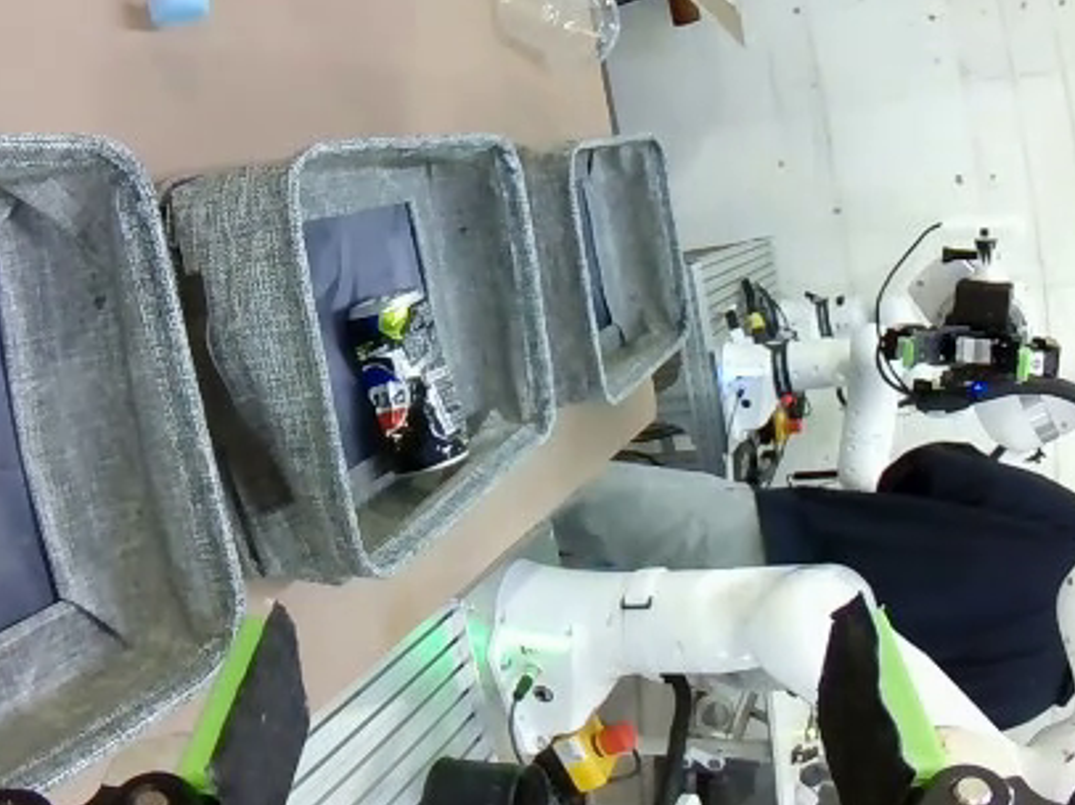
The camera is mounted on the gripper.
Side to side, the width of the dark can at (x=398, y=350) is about 5 centimeters.
